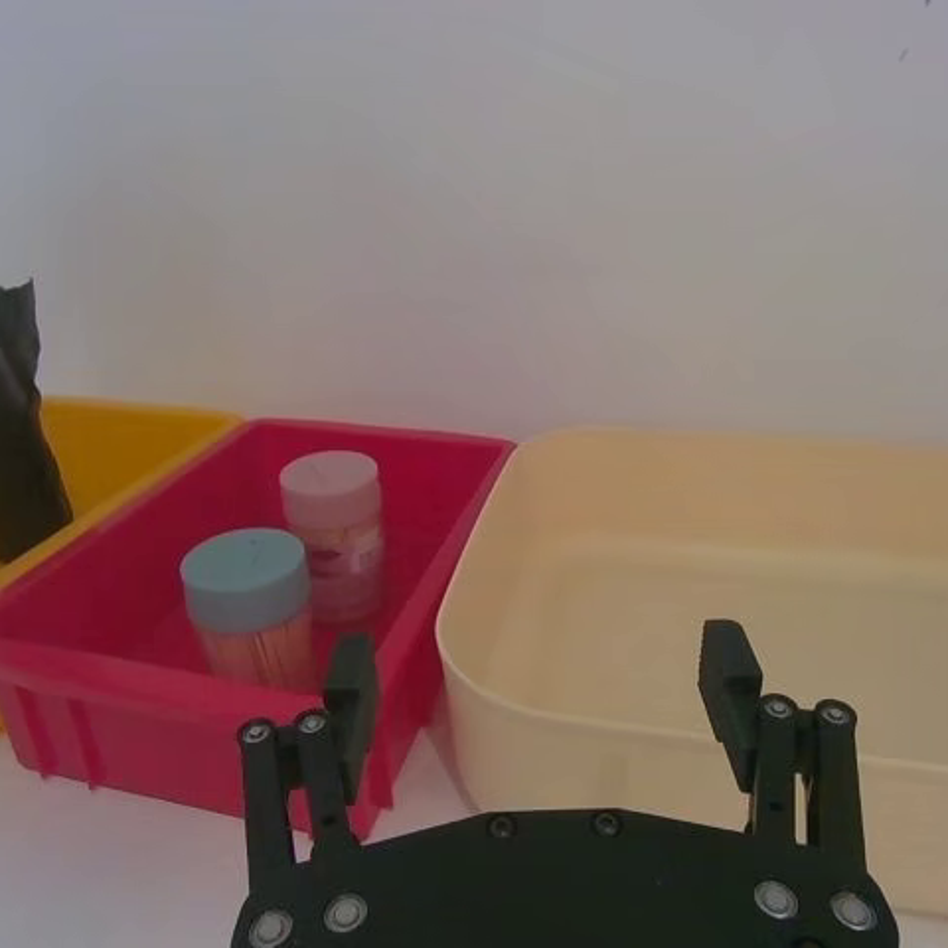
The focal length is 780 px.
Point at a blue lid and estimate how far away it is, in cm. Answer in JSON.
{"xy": [245, 577], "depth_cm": 30.3}
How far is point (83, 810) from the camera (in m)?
0.303
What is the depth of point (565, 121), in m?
0.438
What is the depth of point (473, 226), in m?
0.478
